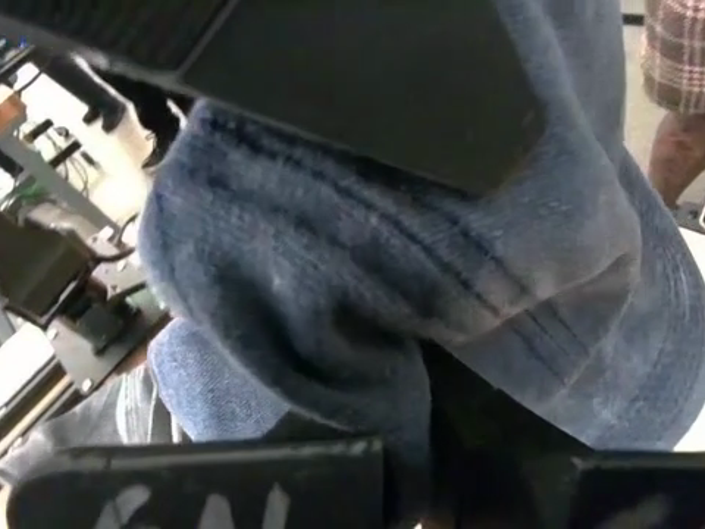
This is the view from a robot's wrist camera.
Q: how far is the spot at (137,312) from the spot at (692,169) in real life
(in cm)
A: roughly 114.6cm
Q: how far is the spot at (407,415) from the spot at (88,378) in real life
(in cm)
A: roughly 50.7cm
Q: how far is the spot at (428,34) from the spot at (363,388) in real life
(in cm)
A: roughly 4.9cm
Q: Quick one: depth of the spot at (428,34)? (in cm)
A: roughly 4.7cm
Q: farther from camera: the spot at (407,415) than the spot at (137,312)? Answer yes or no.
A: no
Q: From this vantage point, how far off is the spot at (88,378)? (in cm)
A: roughly 48.5cm
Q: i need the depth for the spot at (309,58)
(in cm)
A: roughly 4.4cm
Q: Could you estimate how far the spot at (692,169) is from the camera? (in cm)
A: roughly 103.3cm
